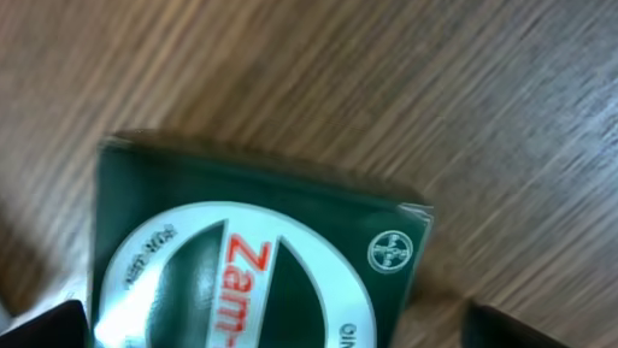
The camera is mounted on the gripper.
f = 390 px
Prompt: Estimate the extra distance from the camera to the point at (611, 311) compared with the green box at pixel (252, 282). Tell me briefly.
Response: Roughly 25 millimetres.

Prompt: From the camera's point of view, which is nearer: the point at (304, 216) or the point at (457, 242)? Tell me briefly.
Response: The point at (304, 216) is closer.

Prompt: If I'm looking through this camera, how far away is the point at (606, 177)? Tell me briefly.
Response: The depth is 91 millimetres.

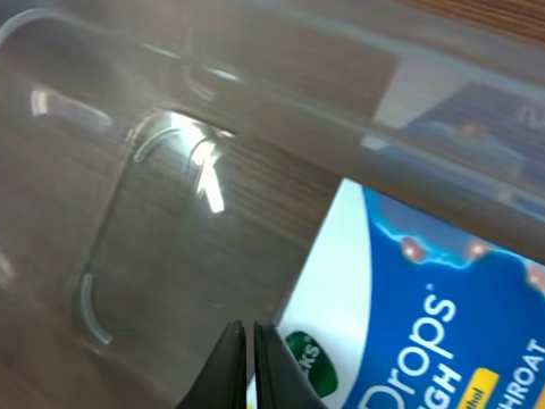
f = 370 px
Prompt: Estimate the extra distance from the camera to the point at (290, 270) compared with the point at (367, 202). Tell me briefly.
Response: Roughly 38 millimetres.

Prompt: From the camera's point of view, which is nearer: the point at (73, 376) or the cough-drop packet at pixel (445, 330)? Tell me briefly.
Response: The cough-drop packet at pixel (445, 330) is closer.

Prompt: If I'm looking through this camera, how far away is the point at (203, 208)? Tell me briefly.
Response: The depth is 151 millimetres.

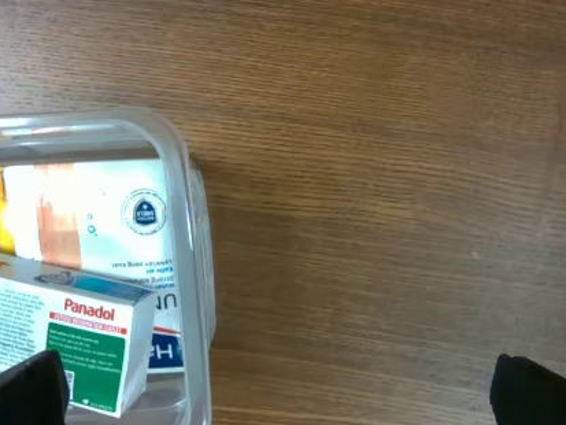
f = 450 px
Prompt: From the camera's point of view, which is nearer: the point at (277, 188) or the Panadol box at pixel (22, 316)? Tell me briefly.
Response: The Panadol box at pixel (22, 316) is closer.

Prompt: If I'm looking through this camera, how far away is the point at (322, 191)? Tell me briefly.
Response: The depth is 255 millimetres.

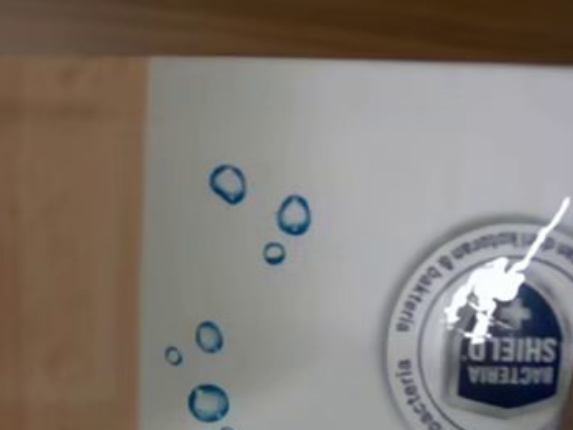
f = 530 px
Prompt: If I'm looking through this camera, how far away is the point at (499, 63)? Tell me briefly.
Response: The depth is 294 millimetres.

